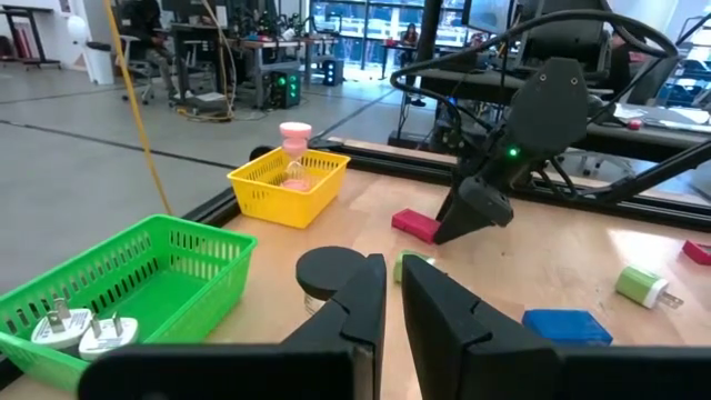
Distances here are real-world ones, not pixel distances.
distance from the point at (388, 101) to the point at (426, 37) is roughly 3.47 m
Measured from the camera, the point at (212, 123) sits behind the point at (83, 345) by 3.37 m.
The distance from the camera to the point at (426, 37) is 1.00 m.
